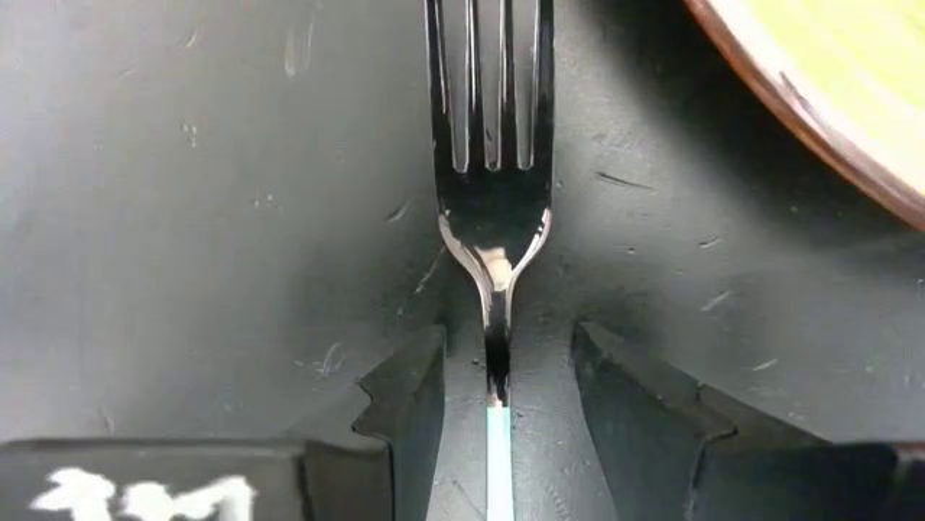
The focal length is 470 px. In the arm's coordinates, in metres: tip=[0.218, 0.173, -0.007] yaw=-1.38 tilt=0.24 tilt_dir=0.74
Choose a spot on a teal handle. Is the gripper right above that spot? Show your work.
Teal handle: at (499, 460)
Spot straight below the gripper: (508, 341)
Error right in the picture ≈ -0.001 m
Error up in the picture ≈ -0.028 m
Picture right, in the arm's axes = (cos(yaw), sin(yaw)) = (cos(-1.38), sin(-1.38)) = (0.190, -0.982)
Picture up, in the arm's axes = (-sin(yaw), cos(yaw)) = (0.982, 0.190)
Move = error right × picture right + error up × picture up = -0.001 × (0.190, -0.982) + (-0.028) × (0.982, 0.190) = (-0.028, -0.004) m
Goal = tip + move = (0.218, 0.173) + (-0.028, -0.004) = (0.190, 0.169) m
Length of the move = √((-0.028)² + (-0.004)²) = 0.028 m
Lined up (within 0.02 m)? 0.028 ≥ 0.02, so no
